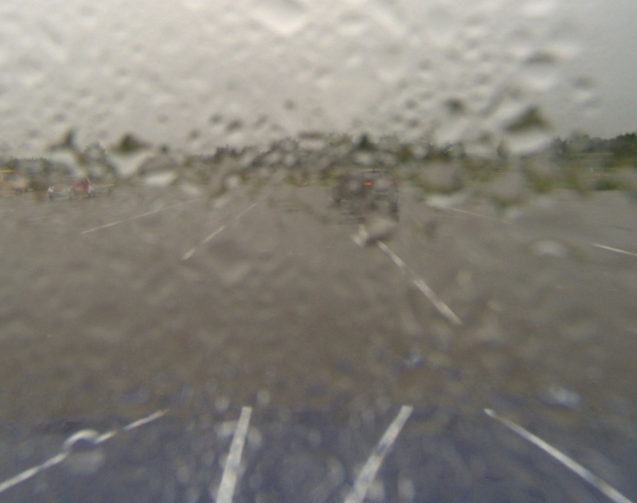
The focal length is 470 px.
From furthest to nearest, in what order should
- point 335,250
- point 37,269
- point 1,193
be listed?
1. point 1,193
2. point 335,250
3. point 37,269

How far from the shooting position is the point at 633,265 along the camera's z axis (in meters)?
8.16

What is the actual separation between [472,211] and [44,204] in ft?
68.1

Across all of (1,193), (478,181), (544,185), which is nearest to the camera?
(544,185)

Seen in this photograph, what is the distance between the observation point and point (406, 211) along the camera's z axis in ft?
59.5

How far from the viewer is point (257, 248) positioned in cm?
986

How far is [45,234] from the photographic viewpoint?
12.0 meters

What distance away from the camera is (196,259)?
8.70m

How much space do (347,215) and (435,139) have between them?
225 feet

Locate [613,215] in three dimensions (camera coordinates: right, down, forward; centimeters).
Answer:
(783, -111, 1426)

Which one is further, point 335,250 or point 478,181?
point 478,181

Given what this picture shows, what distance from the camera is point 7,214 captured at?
1779 centimetres

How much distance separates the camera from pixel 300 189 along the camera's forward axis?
33180mm

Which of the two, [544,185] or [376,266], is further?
[544,185]

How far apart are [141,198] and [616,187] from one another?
78.0ft

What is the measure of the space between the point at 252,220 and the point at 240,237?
366 cm

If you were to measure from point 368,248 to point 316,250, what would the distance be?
1045 millimetres

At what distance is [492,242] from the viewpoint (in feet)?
34.0

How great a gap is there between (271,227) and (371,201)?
6068 millimetres

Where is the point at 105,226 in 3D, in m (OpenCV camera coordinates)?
(-6.55, -0.72, 13.74)

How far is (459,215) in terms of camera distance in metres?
15.4

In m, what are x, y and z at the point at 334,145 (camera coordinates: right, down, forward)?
(1.96, -15.43, 68.40)

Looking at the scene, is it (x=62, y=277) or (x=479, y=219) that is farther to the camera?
(x=479, y=219)
